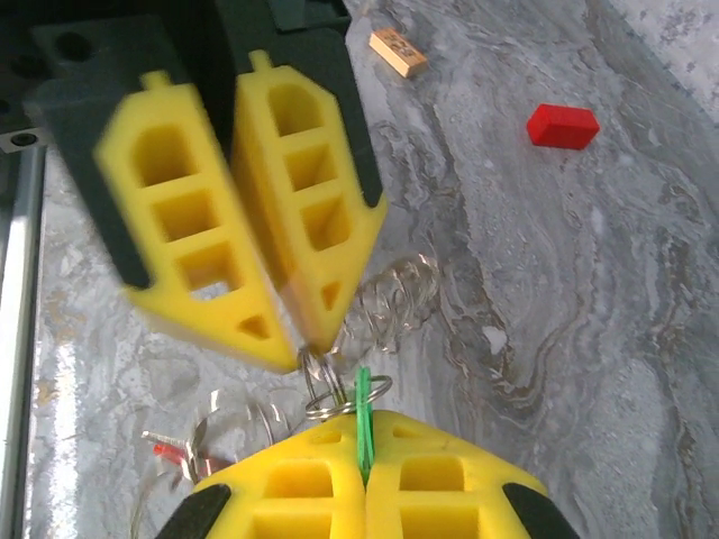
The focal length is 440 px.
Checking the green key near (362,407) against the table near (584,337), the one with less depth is the green key.
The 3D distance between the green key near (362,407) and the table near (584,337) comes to 31.3 cm.
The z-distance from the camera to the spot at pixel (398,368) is 29.3 cm.
